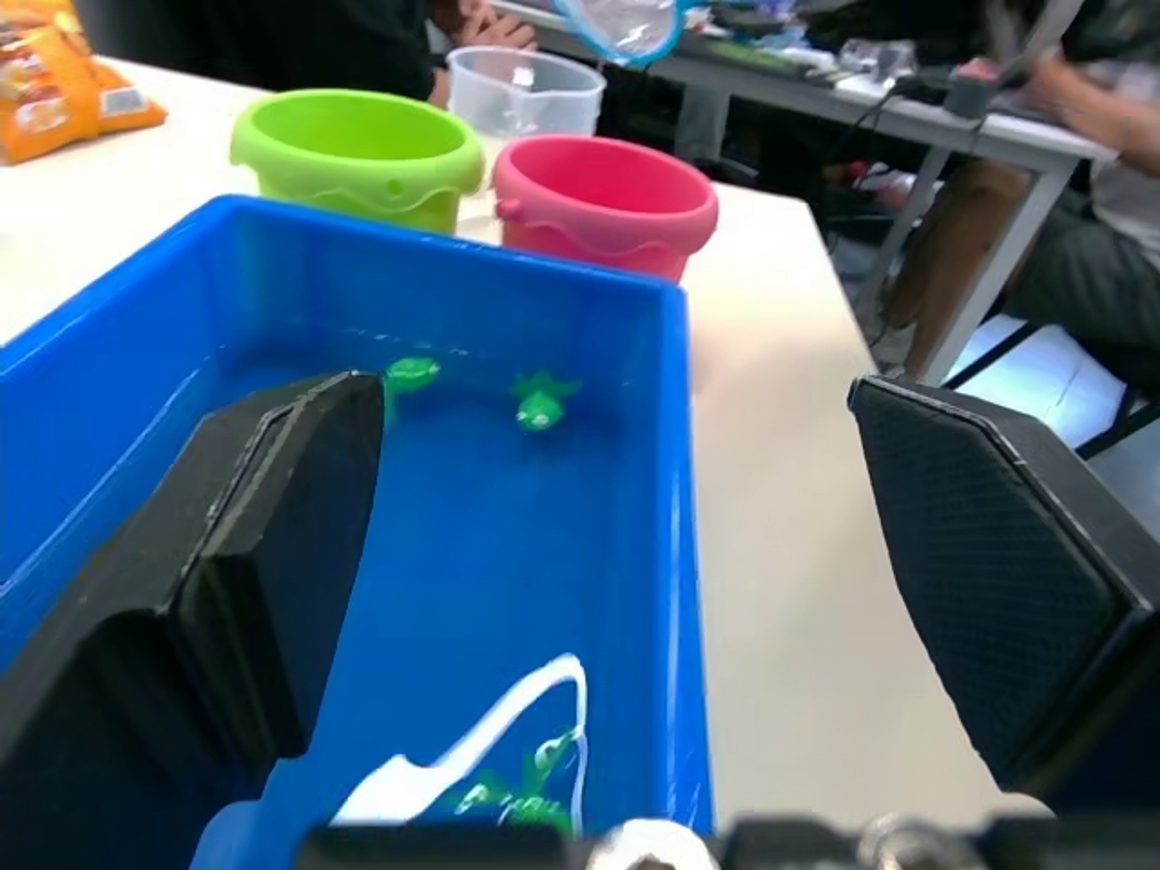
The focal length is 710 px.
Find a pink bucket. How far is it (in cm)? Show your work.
Position in the image: (642, 218)
Edge pixels: (494, 179), (714, 224)
Size in the image = √((714 − 494)² + (224 − 179)²) = 225 px
True size ≈ 10.7 cm
Depth = focal length × true size ÷ size in the image = 710 × 10.7 ÷ 225 = 33.8 cm
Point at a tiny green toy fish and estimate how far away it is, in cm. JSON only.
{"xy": [541, 408], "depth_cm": 30.1}
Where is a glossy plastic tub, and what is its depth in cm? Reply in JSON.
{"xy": [526, 551], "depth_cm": 24.7}
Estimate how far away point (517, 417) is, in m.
0.31
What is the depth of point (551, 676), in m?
0.20
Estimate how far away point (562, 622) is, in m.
0.22
